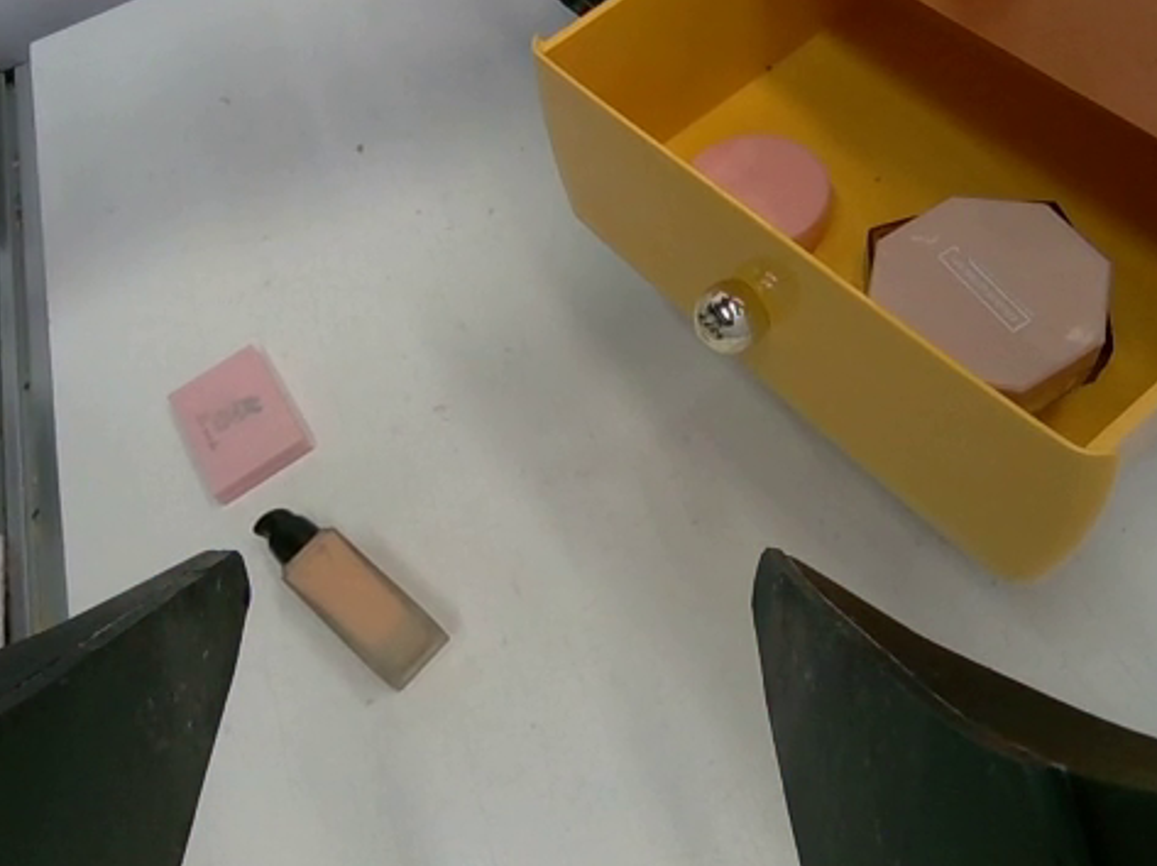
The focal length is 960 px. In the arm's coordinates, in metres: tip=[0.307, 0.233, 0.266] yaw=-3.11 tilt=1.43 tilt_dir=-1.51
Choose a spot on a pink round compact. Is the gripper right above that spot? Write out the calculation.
Pink round compact: pixel (764, 187)
Where the gripper would land: (642, 850)
Error right in the picture ≈ 0.064 m
Error up in the picture ≈ 0.201 m
Picture right, in the arm's axes = (cos(yaw), sin(yaw)) = (cos(-3.11), sin(-3.11)) = (-1.000, -0.032)
Picture up, in the arm's axes = (-sin(yaw), cos(yaw)) = (0.032, -1.000)
Move = error right × picture right + error up × picture up = 0.064 × (-1.000, -0.032) + 0.201 × (0.032, -1.000) = (-0.058, -0.203) m
Target = tip + move = (0.307, 0.233) + (-0.058, -0.203) = (0.249, 0.030) m
Length of the move = √((-0.058)² + (-0.203)²) = 0.211 m
Lined up (within 0.02 m)? 0.211 ≥ 0.02, so no
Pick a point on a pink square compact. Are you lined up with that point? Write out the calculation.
Pink square compact: pixel (240, 419)
Where the gripper would land: (642, 850)
Error right in the picture ≈ -0.193 m
Error up in the picture ≈ 0.208 m
Picture right, in the arm's axes = (cos(yaw), sin(yaw)) = (cos(-3.11), sin(-3.11)) = (-1.000, -0.032)
Picture up, in the arm's axes = (-sin(yaw), cos(yaw)) = (0.032, -1.000)
Move = error right × picture right + error up × picture up = -0.193 × (-1.000, -0.032) + 0.208 × (0.032, -1.000) = (0.200, -0.202) m
Target = tip + move = (0.307, 0.233) + (0.200, -0.202) = (0.507, 0.031) m
Length of the move = √(0.200² + (-0.202)²) = 0.284 m
Lined up (within 0.02 m)? 0.284 ≥ 0.02, so no
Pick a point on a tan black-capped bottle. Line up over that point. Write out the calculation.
Tan black-capped bottle: pixel (355, 605)
Where the gripper would land: (642, 850)
Error right in the picture ≈ -0.111 m
Error up in the picture ≈ 0.093 m
Picture right, in the arm's axes = (cos(yaw), sin(yaw)) = (cos(-3.11), sin(-3.11)) = (-1.000, -0.032)
Picture up, in the arm's axes = (-sin(yaw), cos(yaw)) = (0.032, -1.000)
Move = error right × picture right + error up × picture up = -0.111 × (-1.000, -0.032) + 0.093 × (0.032, -1.000) = (0.114, -0.089) m
Target = tip + move = (0.307, 0.233) + (0.114, -0.089) = (0.421, 0.144) m
Length of the move = √(0.114² + (-0.089)²) = 0.145 m
Already lined up (within 0.02 m)? 0.145 ≥ 0.02, so no
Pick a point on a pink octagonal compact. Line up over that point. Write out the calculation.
Pink octagonal compact: pixel (991, 292)
Where the gripper would land: (642, 850)
Error right in the picture ≈ 0.118 m
Error up in the picture ≈ 0.120 m
Picture right, in the arm's axes = (cos(yaw), sin(yaw)) = (cos(-3.11), sin(-3.11)) = (-1.000, -0.032)
Picture up, in the arm's axes = (-sin(yaw), cos(yaw)) = (0.032, -1.000)
Move = error right × picture right + error up × picture up = 0.118 × (-1.000, -0.032) + 0.120 × (0.032, -1.000) = (-0.114, -0.124) m
Target = tip + move = (0.307, 0.233) + (-0.114, -0.124) = (0.193, 0.109) m
Length of the move = √((-0.114)² + (-0.124)²) = 0.168 m
Already lined up (within 0.02 m)? 0.168 ≥ 0.02, so no
